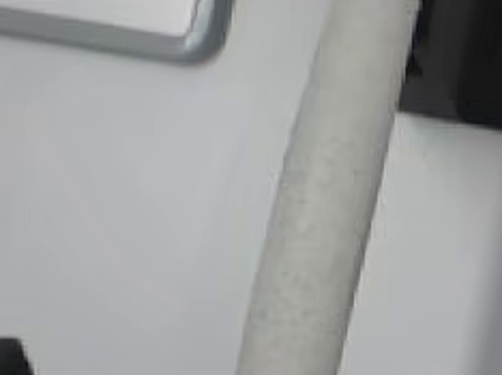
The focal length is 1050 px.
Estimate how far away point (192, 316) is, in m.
0.354
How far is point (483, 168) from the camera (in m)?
0.339
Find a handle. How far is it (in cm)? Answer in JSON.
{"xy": [335, 157], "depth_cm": 20.0}
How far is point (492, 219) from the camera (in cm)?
33.7
